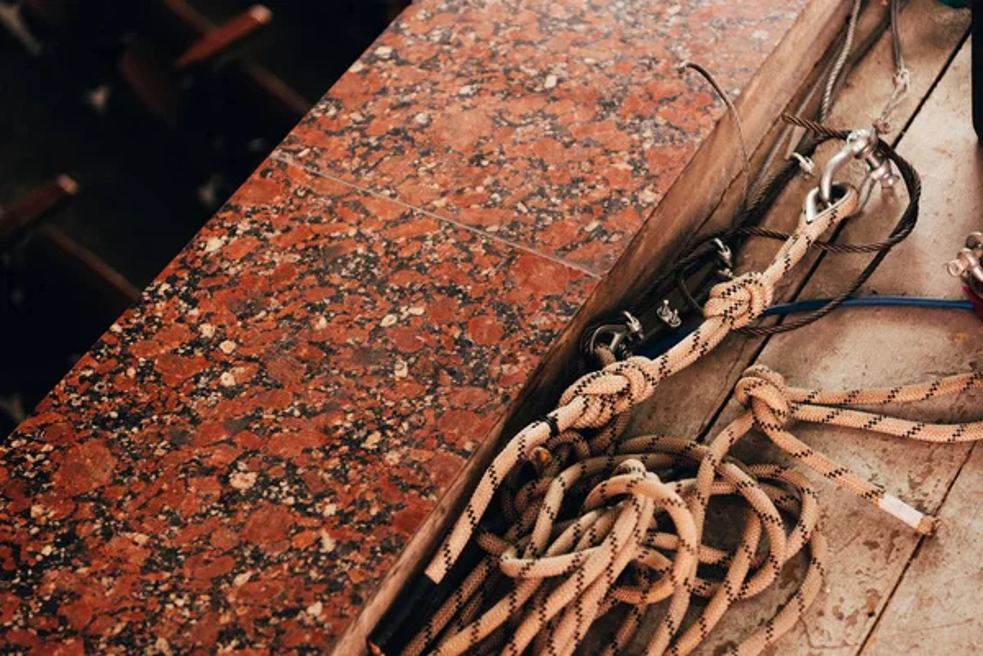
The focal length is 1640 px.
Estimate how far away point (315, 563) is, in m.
1.522
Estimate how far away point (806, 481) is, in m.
1.659
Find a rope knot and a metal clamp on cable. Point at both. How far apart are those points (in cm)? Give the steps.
Rope knot: at (610, 392), depth: about 160.9 cm
Metal clamp on cable: at (859, 153), depth: about 176.8 cm
Difference across the image: about 37.5 cm
Depth difference = 176.8 - 160.9 = 15.9 cm
Total distance = sqrt(difference across the image^2 + depth difference^2) = sqrt(37.5^2 + 15.9^2) = 40.7 cm
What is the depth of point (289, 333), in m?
1.673
